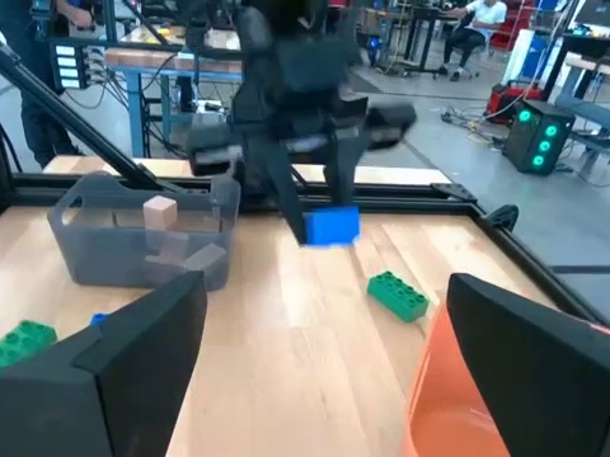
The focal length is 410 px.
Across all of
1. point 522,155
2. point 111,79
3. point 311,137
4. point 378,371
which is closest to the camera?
point 311,137

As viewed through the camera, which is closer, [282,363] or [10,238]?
[282,363]

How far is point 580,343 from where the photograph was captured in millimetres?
72

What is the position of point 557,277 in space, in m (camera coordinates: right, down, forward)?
(0.319, 0.062, 0.531)

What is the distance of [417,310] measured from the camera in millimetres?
450

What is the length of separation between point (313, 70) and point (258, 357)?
10.23 inches

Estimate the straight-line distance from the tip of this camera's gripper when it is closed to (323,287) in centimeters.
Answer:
38.2

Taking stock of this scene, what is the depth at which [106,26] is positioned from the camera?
1721 mm

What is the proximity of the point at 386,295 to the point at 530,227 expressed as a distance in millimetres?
2299

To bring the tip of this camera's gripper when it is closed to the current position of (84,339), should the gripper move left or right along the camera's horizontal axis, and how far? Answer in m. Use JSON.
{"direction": "left", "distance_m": 0.043}

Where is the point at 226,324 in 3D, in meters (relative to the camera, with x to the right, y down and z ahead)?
(-0.081, 0.098, 0.418)

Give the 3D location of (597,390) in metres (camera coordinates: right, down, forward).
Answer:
(0.045, 0.025, 0.065)

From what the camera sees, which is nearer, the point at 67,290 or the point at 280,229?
the point at 67,290

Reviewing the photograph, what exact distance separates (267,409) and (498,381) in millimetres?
289

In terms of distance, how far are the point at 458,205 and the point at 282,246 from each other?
316 mm

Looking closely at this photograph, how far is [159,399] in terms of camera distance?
0.079m

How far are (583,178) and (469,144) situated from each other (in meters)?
0.898

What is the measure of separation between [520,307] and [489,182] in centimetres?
316.2

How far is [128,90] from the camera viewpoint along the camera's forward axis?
5.539 ft

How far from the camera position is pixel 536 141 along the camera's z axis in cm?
315.7

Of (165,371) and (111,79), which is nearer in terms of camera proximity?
(165,371)

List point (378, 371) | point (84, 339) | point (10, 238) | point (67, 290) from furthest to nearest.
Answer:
point (10, 238), point (67, 290), point (378, 371), point (84, 339)

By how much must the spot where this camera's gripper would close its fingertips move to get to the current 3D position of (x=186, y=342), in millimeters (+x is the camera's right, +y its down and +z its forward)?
(-32, 7, -20)

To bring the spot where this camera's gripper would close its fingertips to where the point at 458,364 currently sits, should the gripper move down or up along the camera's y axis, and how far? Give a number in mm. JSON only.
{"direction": "down", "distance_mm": 90}

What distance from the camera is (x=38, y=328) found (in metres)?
0.360

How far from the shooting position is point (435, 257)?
1.877 feet

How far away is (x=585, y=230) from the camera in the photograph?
2467 millimetres
